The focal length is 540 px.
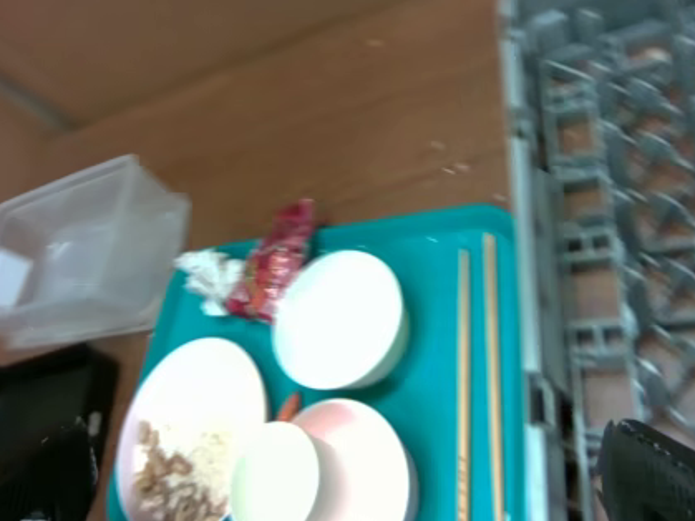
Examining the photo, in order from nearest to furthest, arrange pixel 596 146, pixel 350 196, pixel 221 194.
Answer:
pixel 596 146, pixel 350 196, pixel 221 194

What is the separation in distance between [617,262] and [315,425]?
24.9 centimetres

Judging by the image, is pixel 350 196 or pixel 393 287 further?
pixel 350 196

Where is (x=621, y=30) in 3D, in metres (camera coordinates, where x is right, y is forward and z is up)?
(0.234, 0.453, 0.197)

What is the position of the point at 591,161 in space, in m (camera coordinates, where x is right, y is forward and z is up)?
(0.194, 0.425, 0.078)

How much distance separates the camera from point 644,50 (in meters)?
0.449

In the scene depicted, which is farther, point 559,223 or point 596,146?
point 596,146

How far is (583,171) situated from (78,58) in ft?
2.638

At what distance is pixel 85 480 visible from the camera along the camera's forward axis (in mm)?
94

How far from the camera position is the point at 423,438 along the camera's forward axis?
0.410 metres

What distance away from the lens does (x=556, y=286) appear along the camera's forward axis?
36.2cm

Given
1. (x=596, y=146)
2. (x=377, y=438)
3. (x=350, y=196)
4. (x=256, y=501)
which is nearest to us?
(x=256, y=501)

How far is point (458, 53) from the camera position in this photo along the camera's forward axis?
57.5cm

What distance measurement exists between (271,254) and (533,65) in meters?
0.298

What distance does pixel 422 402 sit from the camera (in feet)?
1.385

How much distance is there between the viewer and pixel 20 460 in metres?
0.076

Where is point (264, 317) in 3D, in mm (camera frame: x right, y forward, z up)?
(-80, 520, -55)

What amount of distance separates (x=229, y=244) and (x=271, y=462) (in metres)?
0.297

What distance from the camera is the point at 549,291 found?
13.44 inches

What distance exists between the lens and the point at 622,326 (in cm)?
36.0

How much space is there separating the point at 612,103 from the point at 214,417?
0.446m

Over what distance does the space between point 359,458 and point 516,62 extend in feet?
1.010

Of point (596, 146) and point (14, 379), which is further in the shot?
point (14, 379)
